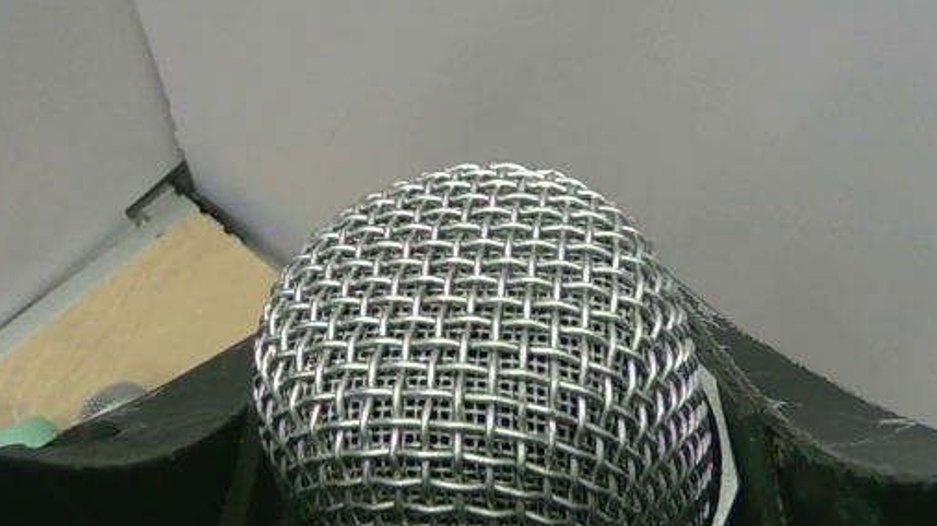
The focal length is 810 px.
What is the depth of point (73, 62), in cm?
49.0
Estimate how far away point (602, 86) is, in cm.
28.9
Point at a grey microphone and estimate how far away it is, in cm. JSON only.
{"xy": [489, 399], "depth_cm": 7.2}
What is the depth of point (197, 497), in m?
0.066
